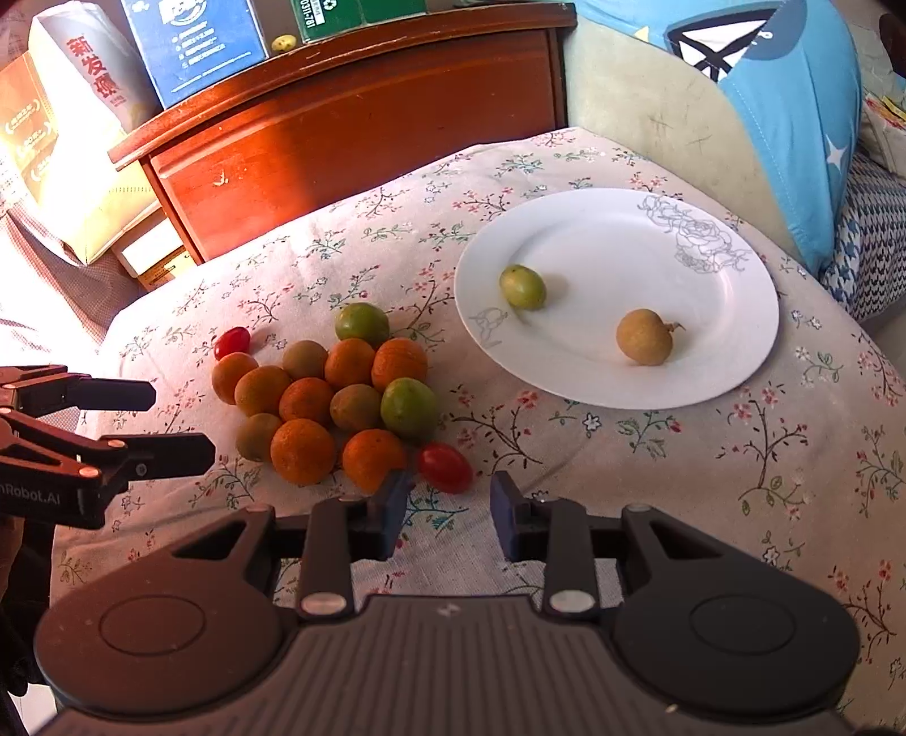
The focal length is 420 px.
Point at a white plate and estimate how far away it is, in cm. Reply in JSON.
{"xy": [707, 351], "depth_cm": 19.1}
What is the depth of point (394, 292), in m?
0.28
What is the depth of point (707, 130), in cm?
24.3
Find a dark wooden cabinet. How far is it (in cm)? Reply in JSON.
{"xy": [362, 124], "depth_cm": 35.4}
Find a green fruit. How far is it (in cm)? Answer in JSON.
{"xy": [522, 286], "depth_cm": 22.7}
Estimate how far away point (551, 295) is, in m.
0.24
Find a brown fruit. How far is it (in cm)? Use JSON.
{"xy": [644, 336], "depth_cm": 18.4}
